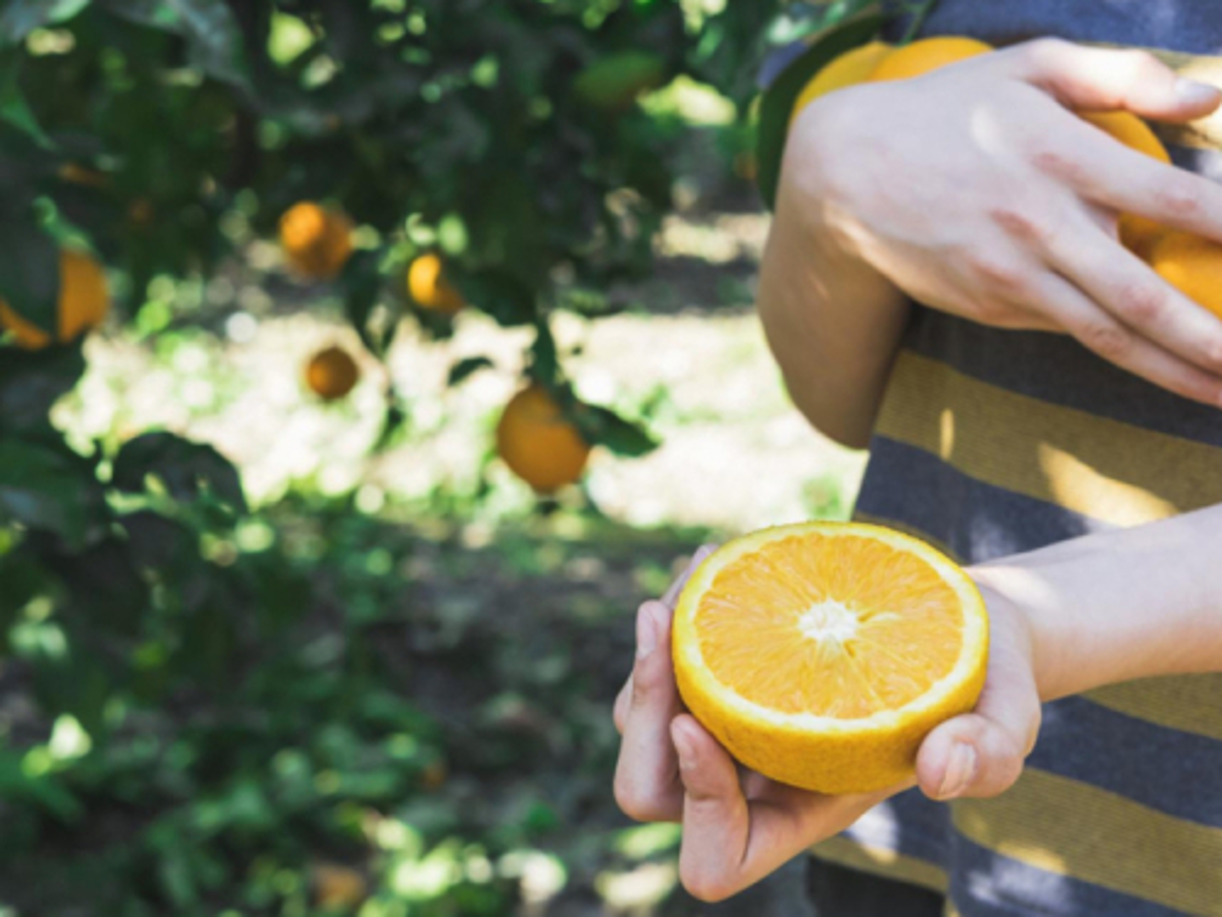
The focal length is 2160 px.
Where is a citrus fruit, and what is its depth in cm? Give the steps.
Pixel: (829, 651)
Endpoints: (675, 654), (986, 651)
Span in pixels = sqrt((986 - 675)^2 + (654 - 651)^2) = 311 px
Real span: about 7.5 cm
Distance = focal length * real span / span in pixels = 2160 * 7.5 / 311 = 52.1 cm
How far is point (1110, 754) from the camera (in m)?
0.611
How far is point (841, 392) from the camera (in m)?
0.685
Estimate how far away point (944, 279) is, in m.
0.573
